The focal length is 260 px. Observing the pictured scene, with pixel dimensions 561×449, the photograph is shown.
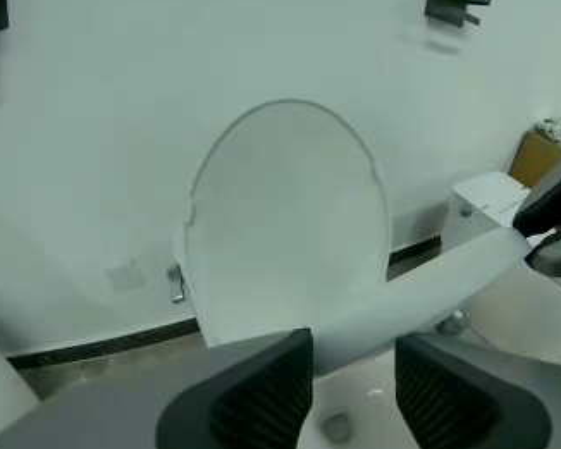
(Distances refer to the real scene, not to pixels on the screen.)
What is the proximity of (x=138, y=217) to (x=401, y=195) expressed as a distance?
2.769ft

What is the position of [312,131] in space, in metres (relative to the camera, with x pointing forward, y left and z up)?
(0.347, -0.041, 0.129)

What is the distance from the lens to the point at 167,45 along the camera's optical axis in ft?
1.482

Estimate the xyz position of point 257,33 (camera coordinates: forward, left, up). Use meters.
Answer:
(0.476, 0.068, 0.393)

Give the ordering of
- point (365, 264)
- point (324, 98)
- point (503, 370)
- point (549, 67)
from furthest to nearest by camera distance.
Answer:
point (549, 67) > point (324, 98) > point (365, 264) > point (503, 370)

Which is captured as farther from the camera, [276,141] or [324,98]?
[324,98]

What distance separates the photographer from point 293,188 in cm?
37.6

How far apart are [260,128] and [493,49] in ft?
3.055

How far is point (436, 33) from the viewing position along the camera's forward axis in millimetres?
538

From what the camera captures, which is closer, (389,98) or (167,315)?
(389,98)

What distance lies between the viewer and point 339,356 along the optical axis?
0.347 feet

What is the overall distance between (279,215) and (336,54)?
43.7 cm

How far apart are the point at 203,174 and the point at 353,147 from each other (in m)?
0.217

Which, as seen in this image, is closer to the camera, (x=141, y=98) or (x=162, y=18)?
(x=162, y=18)

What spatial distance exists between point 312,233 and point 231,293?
15.7cm

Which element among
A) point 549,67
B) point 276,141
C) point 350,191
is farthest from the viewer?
point 549,67

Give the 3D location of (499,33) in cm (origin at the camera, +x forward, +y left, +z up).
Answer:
(55.7, -72.7, 67.9)

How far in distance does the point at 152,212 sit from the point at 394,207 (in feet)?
2.614

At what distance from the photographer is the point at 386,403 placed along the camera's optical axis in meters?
0.571

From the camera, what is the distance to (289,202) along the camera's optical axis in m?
0.383

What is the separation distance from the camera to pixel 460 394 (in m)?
0.056

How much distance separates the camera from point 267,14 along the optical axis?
45.5cm

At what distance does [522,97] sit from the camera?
29.52 inches
